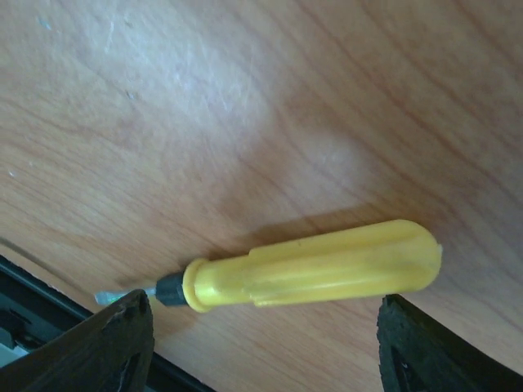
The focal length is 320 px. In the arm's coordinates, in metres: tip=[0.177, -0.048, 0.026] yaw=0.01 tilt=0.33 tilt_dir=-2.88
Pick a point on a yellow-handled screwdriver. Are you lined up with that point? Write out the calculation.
Yellow-handled screwdriver: pixel (319, 265)
Spot straight below the gripper: (272, 288)
Gap right in the picture: about 0.013 m
Gap up in the picture: about 0.011 m
Picture right, in the arm's axes = (cos(yaw), sin(yaw)) = (cos(0.01), sin(0.01)) = (1.000, 0.010)
Picture up, in the arm's axes = (-sin(yaw), cos(yaw)) = (-0.010, 1.000)
Move = gap right * picture right + gap up * picture up = 0.013 * (1.000, 0.010) + 0.011 * (-0.010, 1.000) = (0.013, 0.011) m
Goal = tip + move = (0.177, -0.048) + (0.013, 0.011) = (0.190, -0.037) m
Length of the move = sqrt(0.013^2 + 0.011^2) = 0.017 m
Lined up (within 0.02 m)? 0.017 < 0.02, so yes
